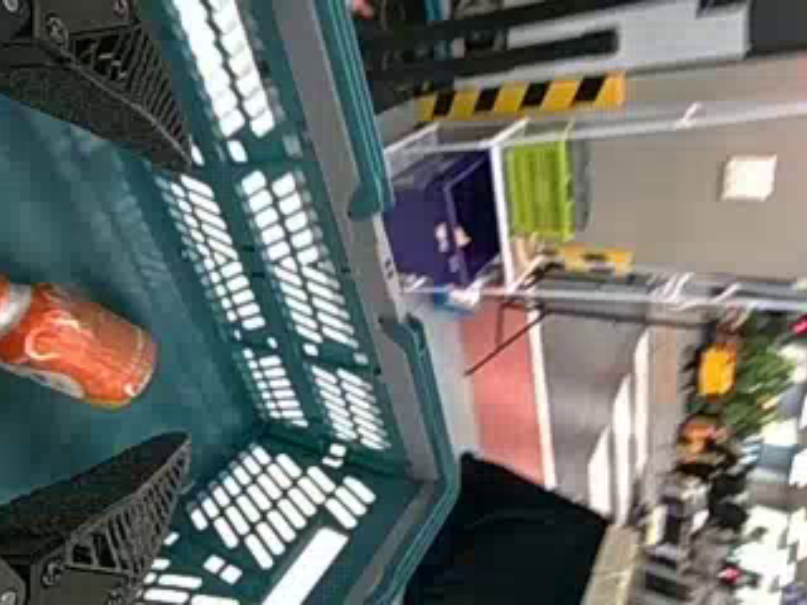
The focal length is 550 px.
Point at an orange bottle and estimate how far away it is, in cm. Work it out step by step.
Location: (64, 344)
Edges: (33, 378), (67, 293)
Size in pixels = √((67 − 33)² + (378 − 293)²) = 92 px
Real size ≈ 6.0 cm
Distance = focal length × real size ÷ size in pixels = 550 × 6.0 ÷ 92 = 35.9 cm
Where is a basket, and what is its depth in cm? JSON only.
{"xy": [230, 253], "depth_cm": 44.8}
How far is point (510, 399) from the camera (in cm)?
353.5
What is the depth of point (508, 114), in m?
2.02
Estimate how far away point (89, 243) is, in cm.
43.2
